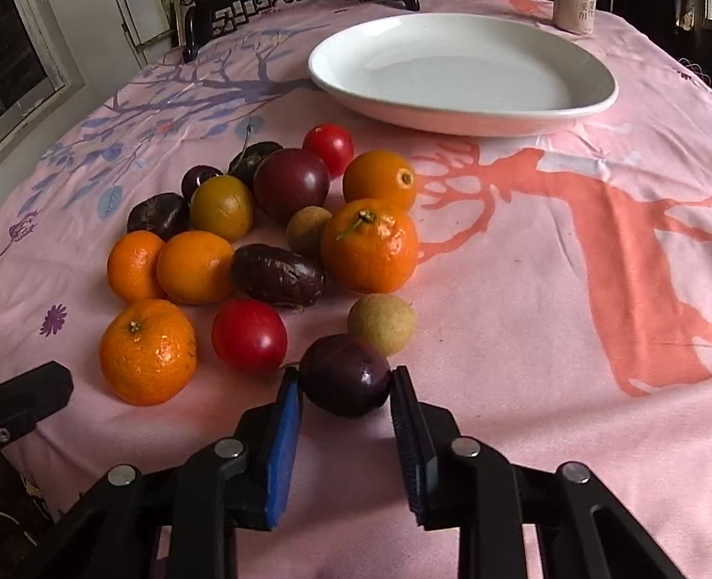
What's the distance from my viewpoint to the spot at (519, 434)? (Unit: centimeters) 11.3
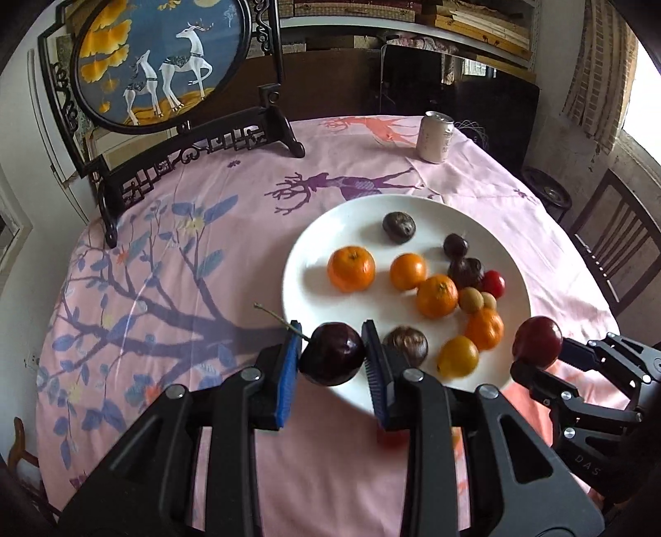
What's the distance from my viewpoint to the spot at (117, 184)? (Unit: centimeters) 30.9
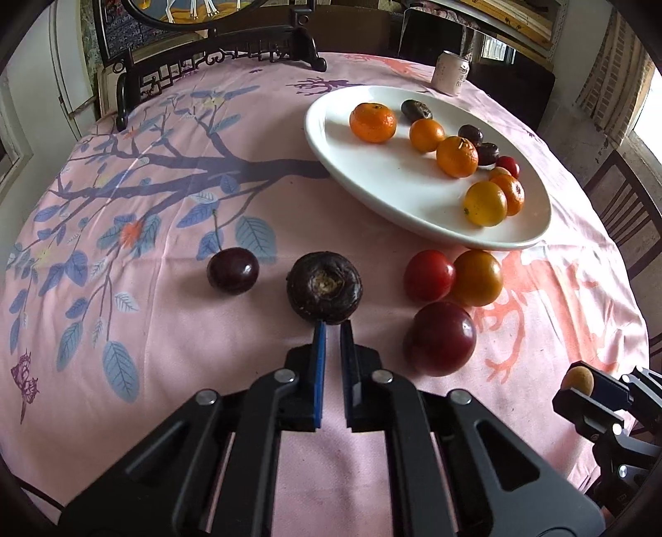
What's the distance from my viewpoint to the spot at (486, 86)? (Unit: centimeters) 135.0
